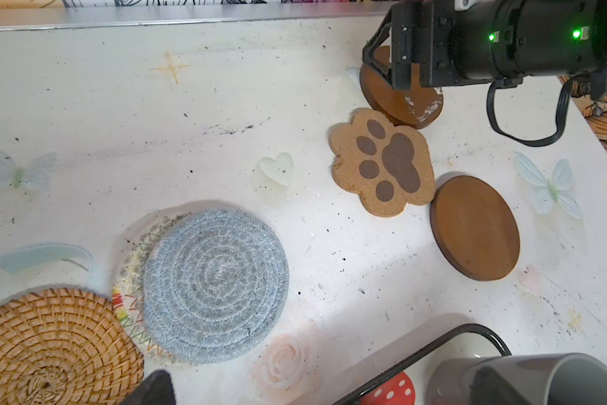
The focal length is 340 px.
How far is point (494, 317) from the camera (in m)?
0.344
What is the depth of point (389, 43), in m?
0.343
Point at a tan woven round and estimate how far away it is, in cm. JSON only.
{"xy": [40, 368], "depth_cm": 21.2}
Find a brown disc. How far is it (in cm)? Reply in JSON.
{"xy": [473, 219], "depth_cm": 36.8}
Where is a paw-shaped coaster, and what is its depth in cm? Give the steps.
Location: (382, 165)
Edges: (368, 109), (392, 216)
Size in the image = √((392 - 368)² + (216 - 109)²) = 110 px
Real size ≈ 11.7 cm
Depth = focal length · real size / size in the image = 340 · 11.7 / 110 = 36.2 cm
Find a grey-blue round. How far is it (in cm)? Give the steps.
Location: (214, 272)
Edges: (143, 287), (288, 284)
Size in the image = √((288 - 143)² + (287 - 284)²) = 145 px
Real size ≈ 10.3 cm
Depth = focal length · real size / size in the image = 340 · 10.3 / 145 = 24.2 cm
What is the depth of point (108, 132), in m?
0.284
